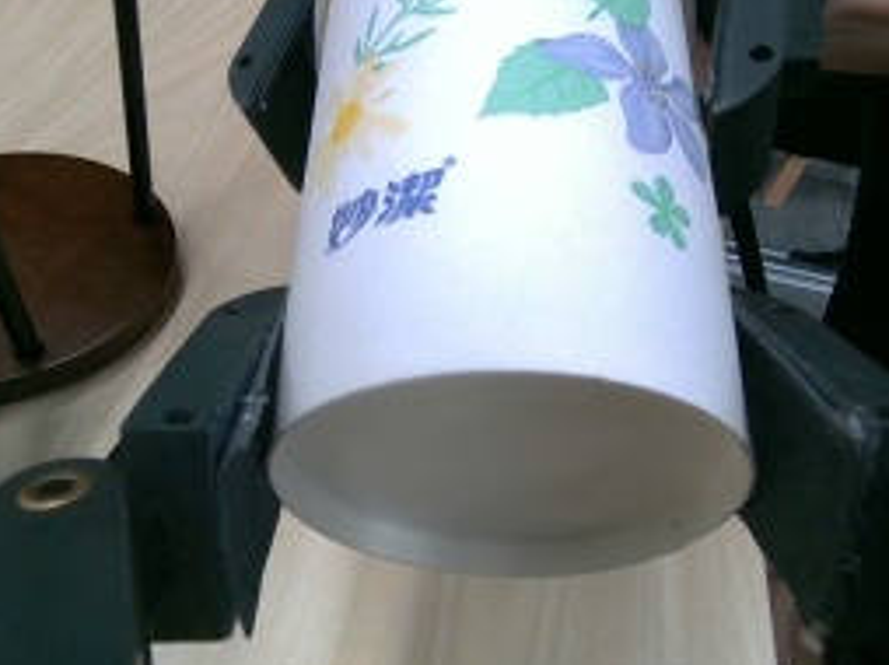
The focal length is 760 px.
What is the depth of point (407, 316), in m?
0.065
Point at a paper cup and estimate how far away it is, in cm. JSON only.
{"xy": [512, 418], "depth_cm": 6.6}
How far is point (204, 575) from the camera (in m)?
0.069
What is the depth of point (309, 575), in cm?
19.0
